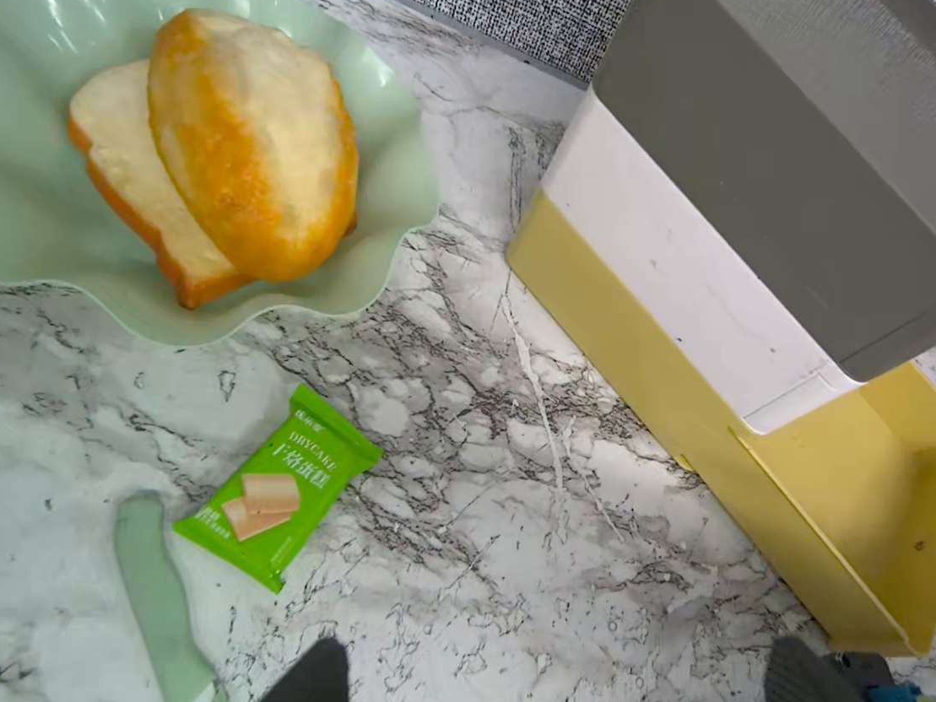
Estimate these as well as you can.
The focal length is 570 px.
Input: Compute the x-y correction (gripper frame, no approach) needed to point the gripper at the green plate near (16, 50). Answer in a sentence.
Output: The alignment correction needed for the green plate near (16, 50) in the gripper's frame is 10.0 inches left and 3.2 inches up.
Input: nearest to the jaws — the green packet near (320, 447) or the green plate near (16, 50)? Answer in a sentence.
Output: The hand is nearer to either the green packet or the green plate, and that one is the green packet.
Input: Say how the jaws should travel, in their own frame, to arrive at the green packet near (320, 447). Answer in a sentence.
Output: Measured from the fingertips in gripper coordinates, the green packet near (320, 447) lies 4.3 inches left, 3.4 inches down and 6.6 inches forward.
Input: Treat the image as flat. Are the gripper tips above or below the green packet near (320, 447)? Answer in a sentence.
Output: In the image, the gripper tips are below the green packet near (320, 447).
